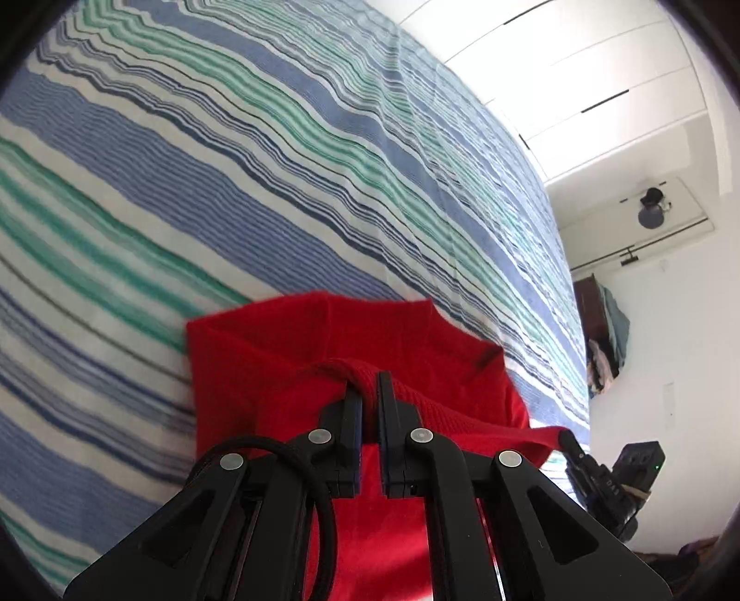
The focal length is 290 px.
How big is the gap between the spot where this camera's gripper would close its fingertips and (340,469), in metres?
0.061

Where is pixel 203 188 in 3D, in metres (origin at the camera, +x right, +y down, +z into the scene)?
(-0.132, -0.091, 0.185)

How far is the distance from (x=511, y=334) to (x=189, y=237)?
47.5cm

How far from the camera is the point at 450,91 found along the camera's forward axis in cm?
72.4

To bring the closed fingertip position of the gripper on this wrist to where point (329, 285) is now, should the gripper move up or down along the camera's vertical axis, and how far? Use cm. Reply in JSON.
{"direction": "up", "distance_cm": 4.9}

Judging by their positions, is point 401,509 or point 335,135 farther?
point 335,135

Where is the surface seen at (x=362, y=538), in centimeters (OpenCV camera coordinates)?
(-0.5, 18.5, 16.4)

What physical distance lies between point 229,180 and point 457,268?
309 mm

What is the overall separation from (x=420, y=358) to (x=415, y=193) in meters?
0.234

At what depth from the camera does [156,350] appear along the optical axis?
140 mm

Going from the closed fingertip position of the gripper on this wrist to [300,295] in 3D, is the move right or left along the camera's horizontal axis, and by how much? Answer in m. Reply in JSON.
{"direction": "left", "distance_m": 0.049}

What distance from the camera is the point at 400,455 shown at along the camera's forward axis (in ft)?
0.246

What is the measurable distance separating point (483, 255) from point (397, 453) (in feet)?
1.448

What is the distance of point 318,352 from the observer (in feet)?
0.639

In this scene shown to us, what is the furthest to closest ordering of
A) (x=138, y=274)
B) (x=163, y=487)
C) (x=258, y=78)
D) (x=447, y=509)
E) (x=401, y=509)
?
(x=258, y=78)
(x=401, y=509)
(x=138, y=274)
(x=163, y=487)
(x=447, y=509)

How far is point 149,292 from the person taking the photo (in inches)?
5.68

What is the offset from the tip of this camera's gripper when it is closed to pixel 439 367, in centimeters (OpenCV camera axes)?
(7.3, 3.2, 14.7)

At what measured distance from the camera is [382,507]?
6.95 inches

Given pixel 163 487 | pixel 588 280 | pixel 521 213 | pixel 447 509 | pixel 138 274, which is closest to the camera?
pixel 447 509

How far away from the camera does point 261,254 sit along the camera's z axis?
0.207 metres

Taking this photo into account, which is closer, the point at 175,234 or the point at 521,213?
the point at 175,234

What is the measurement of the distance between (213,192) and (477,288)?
369 millimetres

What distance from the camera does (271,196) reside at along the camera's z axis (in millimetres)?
226

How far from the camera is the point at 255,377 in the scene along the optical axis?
16.1 centimetres

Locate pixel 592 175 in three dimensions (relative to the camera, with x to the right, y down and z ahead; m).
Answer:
(1.766, -1.000, 1.541)

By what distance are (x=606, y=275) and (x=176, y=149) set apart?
8.663ft
